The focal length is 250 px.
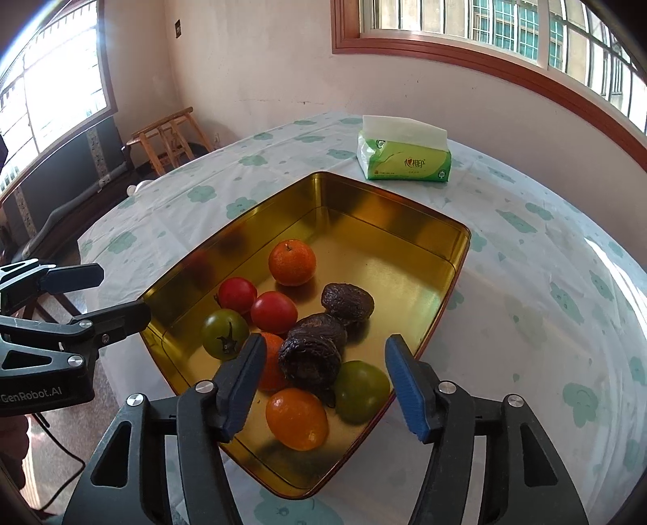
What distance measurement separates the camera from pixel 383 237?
0.836ft

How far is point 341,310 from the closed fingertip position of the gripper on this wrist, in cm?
4.5

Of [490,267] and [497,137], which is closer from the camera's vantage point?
[490,267]

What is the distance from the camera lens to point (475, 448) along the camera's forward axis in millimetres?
117

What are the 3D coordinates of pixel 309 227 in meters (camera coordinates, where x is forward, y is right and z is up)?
(0.268, -0.016, 0.050)

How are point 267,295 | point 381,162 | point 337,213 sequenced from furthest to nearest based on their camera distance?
point 381,162, point 337,213, point 267,295

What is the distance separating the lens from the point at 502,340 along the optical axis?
0.170 metres

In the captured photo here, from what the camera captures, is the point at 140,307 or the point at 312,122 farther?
the point at 312,122

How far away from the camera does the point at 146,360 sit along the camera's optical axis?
0.167 meters

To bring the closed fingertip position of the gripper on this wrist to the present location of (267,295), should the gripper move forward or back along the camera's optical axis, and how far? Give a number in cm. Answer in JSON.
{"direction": "forward", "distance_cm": 4.8}

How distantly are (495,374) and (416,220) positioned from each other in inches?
6.20

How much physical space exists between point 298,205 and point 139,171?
2694 mm

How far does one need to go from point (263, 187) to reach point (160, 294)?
0.225 m

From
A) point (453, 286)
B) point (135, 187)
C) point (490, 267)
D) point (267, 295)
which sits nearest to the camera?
point (453, 286)

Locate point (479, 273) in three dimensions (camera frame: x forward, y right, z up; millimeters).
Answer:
(220, 159, 0)

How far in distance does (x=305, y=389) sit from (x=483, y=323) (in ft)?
0.524

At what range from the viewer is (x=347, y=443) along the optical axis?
13.2cm

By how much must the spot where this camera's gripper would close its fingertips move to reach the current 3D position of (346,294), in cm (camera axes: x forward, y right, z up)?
(4.8, 1.5, 2.2)

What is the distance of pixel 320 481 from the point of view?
0.081m

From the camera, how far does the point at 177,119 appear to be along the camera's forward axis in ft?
4.382

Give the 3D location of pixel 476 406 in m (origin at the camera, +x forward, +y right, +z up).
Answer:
(0.065, 0.052, -0.045)

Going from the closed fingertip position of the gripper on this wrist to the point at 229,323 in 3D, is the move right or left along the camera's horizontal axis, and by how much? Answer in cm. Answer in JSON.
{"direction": "left", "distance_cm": 6.4}

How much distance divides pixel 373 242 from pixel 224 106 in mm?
1859

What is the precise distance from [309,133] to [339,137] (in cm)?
7.7

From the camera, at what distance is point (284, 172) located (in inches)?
14.48

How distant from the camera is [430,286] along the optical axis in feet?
0.694
